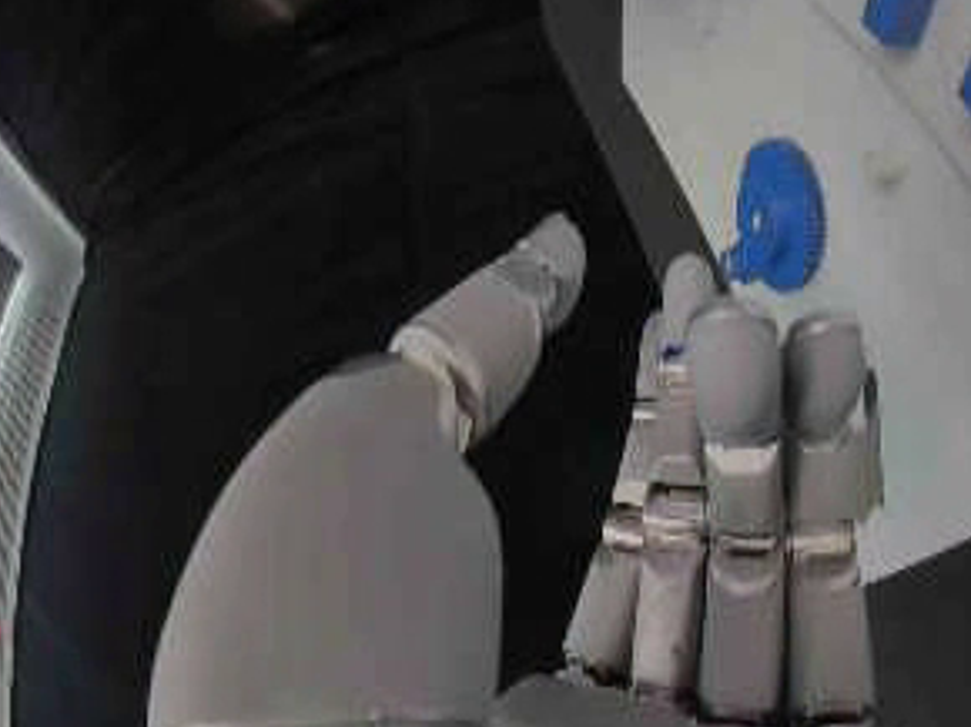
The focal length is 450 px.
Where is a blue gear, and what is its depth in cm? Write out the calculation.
Pixel: (785, 219)
Edge pixels: (769, 288), (794, 142)
Apparent size = √((794 − 769)² + (288 − 142)²) = 148 px
True size ≈ 6.0 cm
Depth = focal length × true size ÷ apparent size = 450 × 6.0 ÷ 148 = 18.2 cm
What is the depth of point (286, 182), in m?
1.089
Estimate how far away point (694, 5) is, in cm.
20.4
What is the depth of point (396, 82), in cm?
116.8
